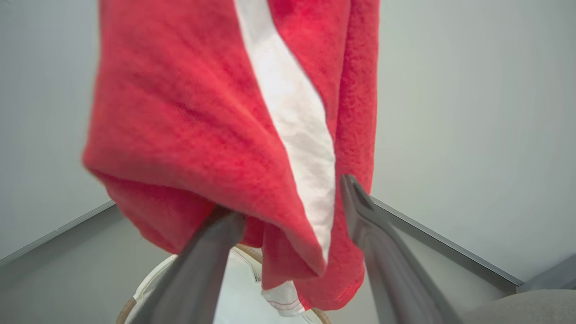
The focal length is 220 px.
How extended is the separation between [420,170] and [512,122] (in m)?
0.20

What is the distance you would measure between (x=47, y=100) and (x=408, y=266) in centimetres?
53.2

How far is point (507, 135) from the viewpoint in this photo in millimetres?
407

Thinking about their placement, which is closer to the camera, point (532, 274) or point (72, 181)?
point (72, 181)

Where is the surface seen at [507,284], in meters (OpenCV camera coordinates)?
(0.557, 0.312, 0.529)

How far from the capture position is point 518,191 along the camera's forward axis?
17.10 inches

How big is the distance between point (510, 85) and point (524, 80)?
20 millimetres

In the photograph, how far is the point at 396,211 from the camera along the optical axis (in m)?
0.63

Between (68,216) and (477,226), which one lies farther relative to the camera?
(477,226)

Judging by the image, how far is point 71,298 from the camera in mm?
425

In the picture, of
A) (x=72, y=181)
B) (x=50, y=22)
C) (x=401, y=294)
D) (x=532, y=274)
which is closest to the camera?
(x=401, y=294)

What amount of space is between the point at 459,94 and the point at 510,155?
6.15 inches

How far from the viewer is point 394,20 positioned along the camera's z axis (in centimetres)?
43.0

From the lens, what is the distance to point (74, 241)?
51.5 centimetres

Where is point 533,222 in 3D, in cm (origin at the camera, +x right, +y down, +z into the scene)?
(51.8, 12.9, 43.9)

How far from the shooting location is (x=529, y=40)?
333 millimetres

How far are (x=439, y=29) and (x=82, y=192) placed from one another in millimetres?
786

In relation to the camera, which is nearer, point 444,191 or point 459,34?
point 459,34

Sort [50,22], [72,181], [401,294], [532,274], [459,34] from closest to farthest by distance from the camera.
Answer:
1. [401,294]
2. [50,22]
3. [459,34]
4. [72,181]
5. [532,274]

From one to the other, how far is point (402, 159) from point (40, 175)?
2.493 ft

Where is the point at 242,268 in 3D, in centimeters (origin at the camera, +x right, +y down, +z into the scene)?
(-8.5, 20.1, 41.3)

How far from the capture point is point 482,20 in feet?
1.17

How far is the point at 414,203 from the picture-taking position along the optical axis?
0.58 metres
